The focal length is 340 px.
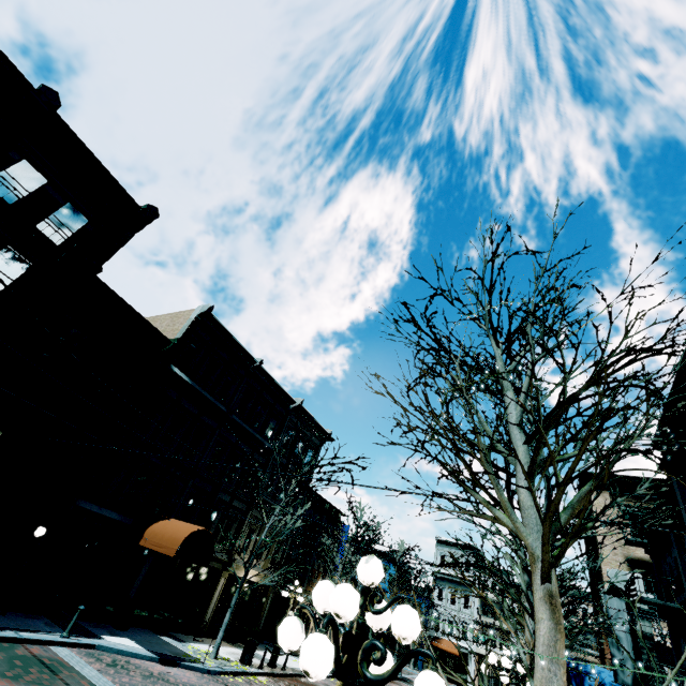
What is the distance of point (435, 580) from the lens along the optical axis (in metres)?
45.3

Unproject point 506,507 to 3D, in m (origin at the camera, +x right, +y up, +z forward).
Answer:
(1.97, -1.98, 4.13)

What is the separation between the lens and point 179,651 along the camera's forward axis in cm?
1440

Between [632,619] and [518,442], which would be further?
[632,619]

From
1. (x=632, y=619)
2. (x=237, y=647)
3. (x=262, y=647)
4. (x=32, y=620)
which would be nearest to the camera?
(x=32, y=620)

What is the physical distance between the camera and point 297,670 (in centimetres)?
1839

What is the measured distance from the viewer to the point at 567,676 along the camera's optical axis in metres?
14.8

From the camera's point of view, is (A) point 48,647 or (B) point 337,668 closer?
(B) point 337,668

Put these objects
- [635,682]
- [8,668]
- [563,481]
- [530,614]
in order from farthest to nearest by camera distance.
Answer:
[635,682] → [8,668] → [530,614] → [563,481]

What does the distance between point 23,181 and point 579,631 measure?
19.9m

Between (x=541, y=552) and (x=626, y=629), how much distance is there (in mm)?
16701

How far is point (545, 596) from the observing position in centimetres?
378

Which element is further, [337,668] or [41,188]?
[41,188]

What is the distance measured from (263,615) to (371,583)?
81.3 feet

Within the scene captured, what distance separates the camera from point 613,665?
13562mm

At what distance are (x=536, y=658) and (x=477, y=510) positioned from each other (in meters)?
1.78

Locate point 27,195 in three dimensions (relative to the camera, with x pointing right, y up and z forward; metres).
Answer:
(-11.99, 5.60, 13.02)

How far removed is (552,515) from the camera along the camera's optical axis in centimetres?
381

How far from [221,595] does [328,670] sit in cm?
2206

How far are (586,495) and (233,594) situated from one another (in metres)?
22.6

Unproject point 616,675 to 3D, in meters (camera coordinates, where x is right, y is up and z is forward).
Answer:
(10.67, -12.96, 13.36)

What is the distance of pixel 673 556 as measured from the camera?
12578 millimetres

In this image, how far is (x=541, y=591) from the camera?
12.5ft
